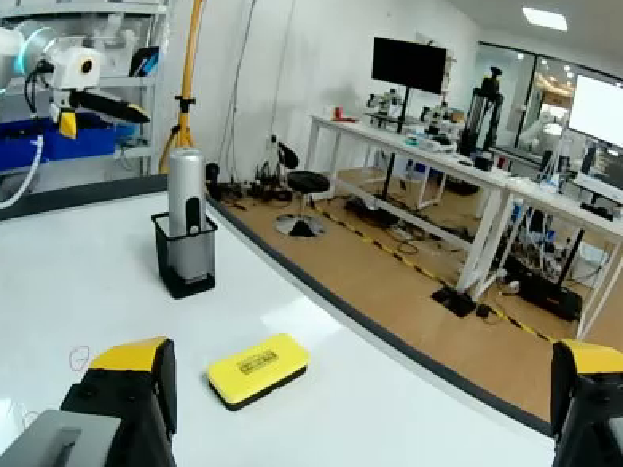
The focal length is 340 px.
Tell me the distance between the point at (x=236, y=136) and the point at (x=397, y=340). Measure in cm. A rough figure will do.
Approximately 266 cm.
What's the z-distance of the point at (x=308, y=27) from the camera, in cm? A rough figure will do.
The camera is 273 cm from the point at (x=308, y=27).
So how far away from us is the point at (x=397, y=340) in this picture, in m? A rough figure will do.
About 0.43 m from the camera.
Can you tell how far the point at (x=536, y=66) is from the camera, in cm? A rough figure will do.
Around 417 cm.
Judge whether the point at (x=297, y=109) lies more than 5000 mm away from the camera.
No
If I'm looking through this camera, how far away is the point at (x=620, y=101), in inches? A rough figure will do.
Roughly 46 in from the viewpoint.
